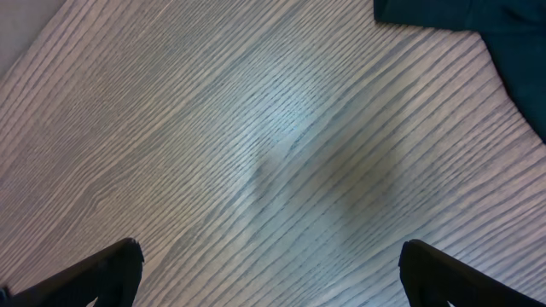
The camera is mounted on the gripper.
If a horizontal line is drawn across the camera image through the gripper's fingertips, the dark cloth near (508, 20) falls above it.
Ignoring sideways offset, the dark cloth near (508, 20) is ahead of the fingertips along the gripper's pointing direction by 16.0 centimeters.
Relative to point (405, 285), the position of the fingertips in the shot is higher.
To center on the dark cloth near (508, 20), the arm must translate right.
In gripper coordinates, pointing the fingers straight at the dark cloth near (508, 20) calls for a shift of 18.0 centimeters right and 7.5 centimeters up.
